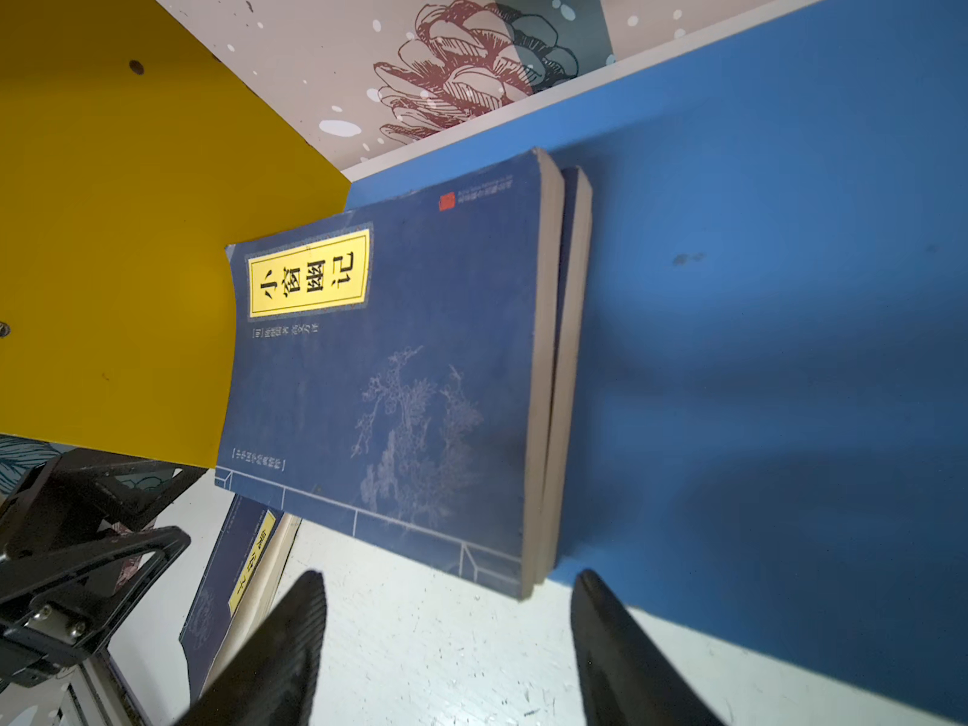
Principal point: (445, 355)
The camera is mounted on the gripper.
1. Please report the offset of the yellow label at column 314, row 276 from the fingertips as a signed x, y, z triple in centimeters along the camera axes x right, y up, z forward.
-6.2, 8.6, 9.9
